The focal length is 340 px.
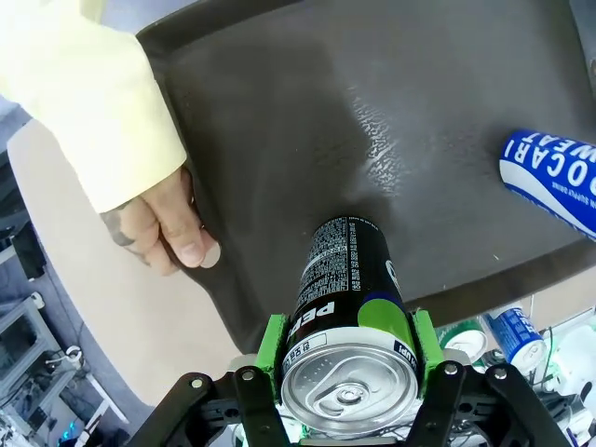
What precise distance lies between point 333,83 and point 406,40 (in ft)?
0.204

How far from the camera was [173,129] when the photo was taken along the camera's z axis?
0.658ft

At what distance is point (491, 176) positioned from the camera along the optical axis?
229 mm

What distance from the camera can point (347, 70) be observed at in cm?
21.8

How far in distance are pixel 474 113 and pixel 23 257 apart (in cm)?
224.0

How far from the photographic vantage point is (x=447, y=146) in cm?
22.6

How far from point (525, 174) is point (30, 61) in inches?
12.25

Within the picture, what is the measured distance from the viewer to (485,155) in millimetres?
224

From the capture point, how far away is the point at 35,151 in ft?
1.354

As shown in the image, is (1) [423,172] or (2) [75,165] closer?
(2) [75,165]

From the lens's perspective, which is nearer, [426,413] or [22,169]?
[426,413]

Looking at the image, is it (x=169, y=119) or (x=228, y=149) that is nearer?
(x=169, y=119)

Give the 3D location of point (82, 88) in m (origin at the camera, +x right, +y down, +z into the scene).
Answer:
(-0.127, -0.082, 0.159)

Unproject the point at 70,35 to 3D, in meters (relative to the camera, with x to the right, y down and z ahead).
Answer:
(-0.130, -0.110, 0.139)

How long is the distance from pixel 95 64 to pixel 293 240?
0.619 feet

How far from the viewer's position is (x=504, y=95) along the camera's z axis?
207mm

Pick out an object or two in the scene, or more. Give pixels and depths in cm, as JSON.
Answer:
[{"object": "can", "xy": [350, 278], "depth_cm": 14.3}, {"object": "tray", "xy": [307, 112], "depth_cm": 23.1}]

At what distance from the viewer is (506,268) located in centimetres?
25.3
